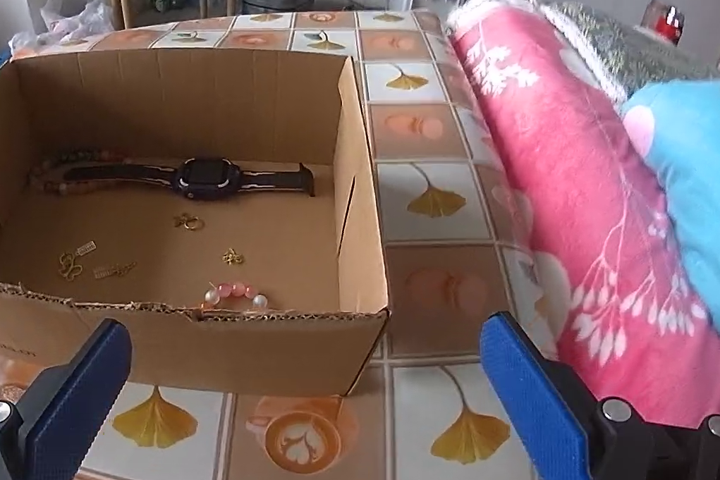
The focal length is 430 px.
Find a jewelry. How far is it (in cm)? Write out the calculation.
Pixel: (227, 290)
Endpoints: (204, 294), (266, 297)
Apparent size = √((266 − 204)² + (297 − 294)²) = 62 px
Actual size ≈ 4.3 cm
Depth = focal length × actual size ÷ apparent size = 430 × 4.3 ÷ 62 = 29.8 cm
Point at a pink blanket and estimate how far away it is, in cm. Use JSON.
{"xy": [638, 335], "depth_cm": 25.4}
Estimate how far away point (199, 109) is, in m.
0.36
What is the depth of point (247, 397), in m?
0.25
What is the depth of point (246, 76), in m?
0.34
